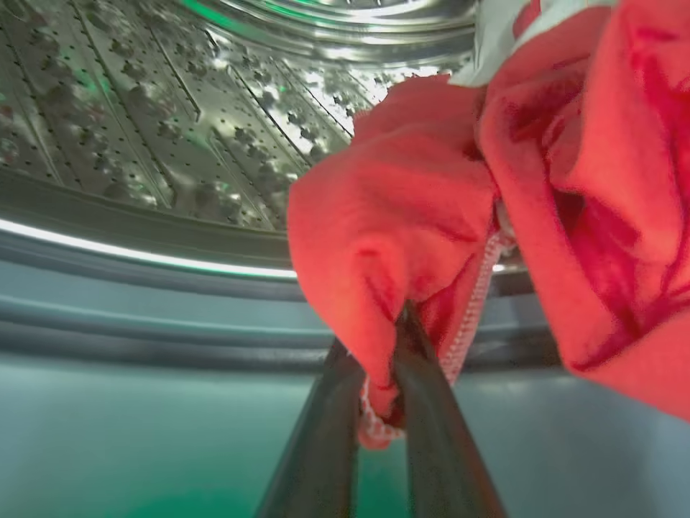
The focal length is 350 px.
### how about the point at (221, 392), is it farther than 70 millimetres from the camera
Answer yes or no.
Yes.

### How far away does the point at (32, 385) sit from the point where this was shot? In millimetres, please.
105 millimetres.

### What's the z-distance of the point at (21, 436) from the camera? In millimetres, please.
99 millimetres.

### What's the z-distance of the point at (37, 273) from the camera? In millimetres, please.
119 millimetres.

